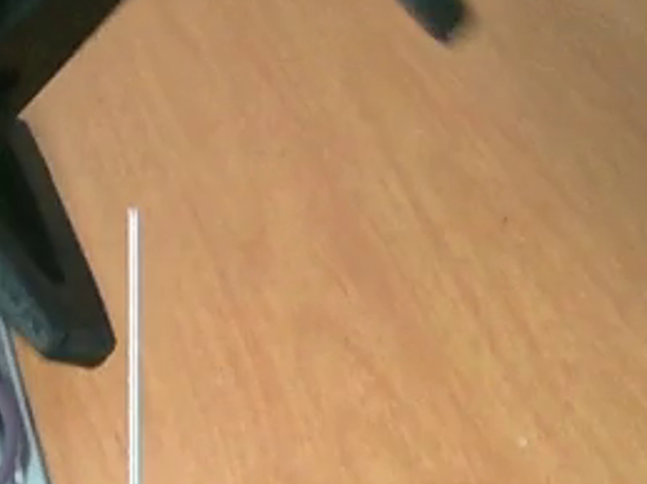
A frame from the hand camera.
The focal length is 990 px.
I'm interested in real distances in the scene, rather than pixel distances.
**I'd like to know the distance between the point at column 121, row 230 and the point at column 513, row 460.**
232 mm

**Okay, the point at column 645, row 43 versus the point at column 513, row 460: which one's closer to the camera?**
the point at column 513, row 460

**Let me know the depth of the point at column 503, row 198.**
469 mm

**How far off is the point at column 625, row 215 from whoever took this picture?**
449 mm

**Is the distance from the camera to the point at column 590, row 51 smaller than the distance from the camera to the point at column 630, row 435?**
no

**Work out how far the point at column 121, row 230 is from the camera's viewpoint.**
518 mm

